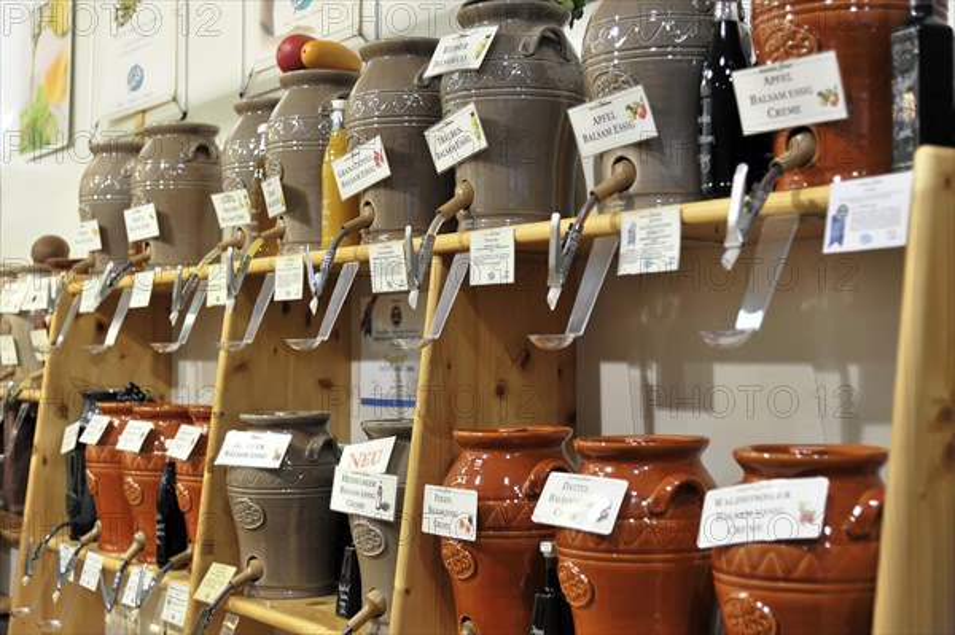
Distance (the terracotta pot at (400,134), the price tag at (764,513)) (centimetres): 88
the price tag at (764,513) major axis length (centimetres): 14
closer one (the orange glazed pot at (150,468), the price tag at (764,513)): price tag
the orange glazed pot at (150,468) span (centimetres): 27
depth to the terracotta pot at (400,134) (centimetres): 270
